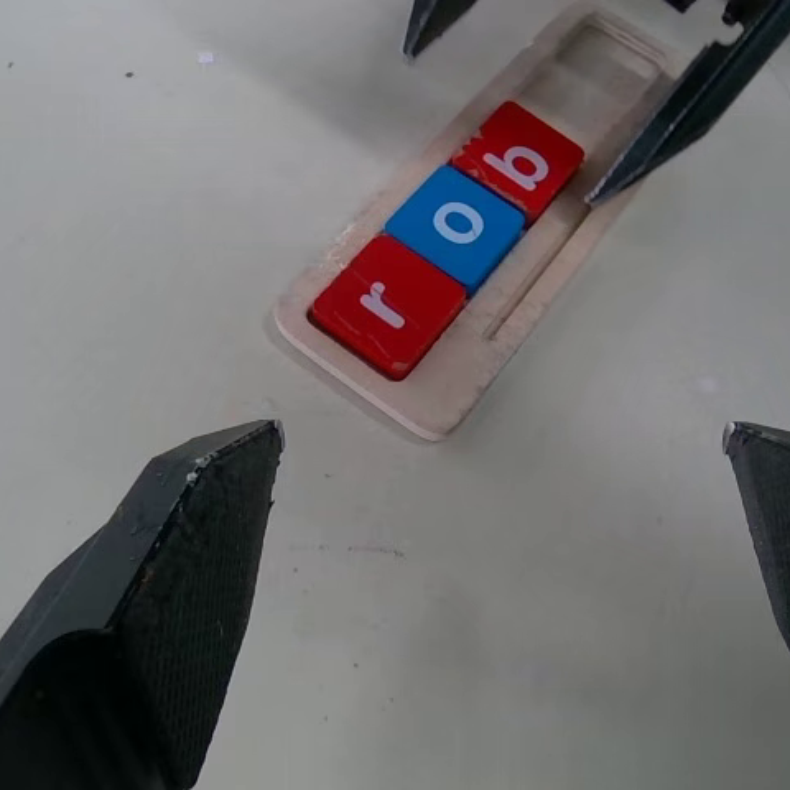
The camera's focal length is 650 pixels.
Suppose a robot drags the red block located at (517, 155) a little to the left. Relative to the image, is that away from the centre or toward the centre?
toward the centre
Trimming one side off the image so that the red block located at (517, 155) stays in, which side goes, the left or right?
left
